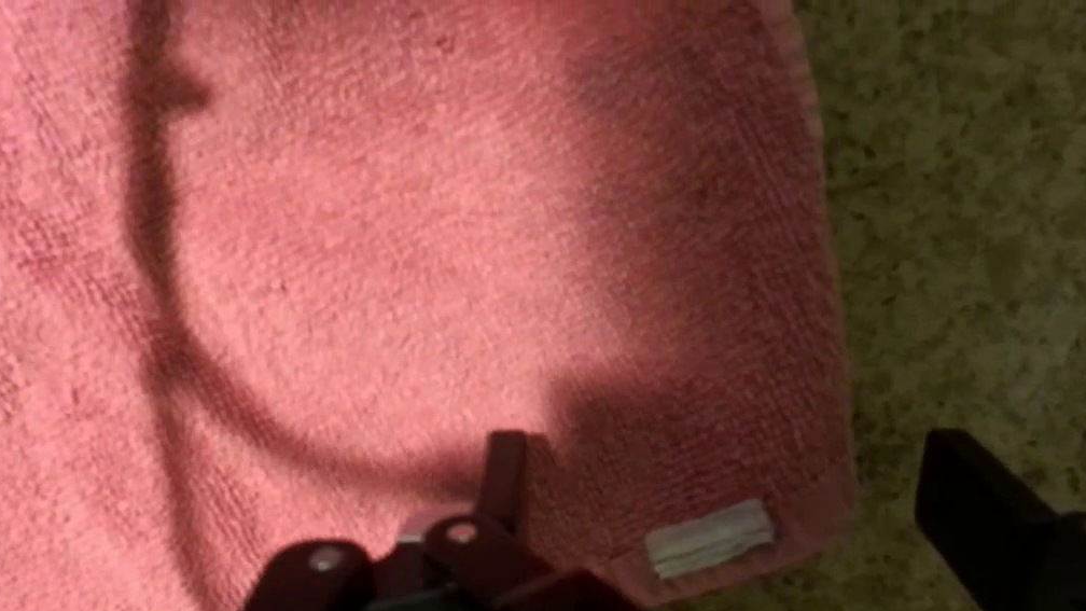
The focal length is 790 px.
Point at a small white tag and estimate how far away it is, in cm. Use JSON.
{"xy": [711, 540], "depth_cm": 15.8}
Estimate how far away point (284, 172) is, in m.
0.165
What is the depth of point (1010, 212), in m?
0.169
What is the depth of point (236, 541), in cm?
17.5
